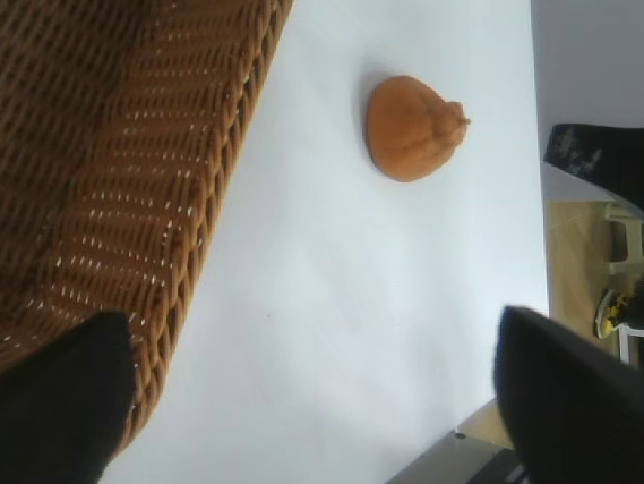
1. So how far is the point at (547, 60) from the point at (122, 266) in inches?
27.9 in.
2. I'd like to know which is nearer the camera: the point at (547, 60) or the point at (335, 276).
The point at (335, 276).
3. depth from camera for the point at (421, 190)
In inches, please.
19.9 in.
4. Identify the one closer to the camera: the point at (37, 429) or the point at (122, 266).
The point at (37, 429).
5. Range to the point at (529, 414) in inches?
4.3 in.
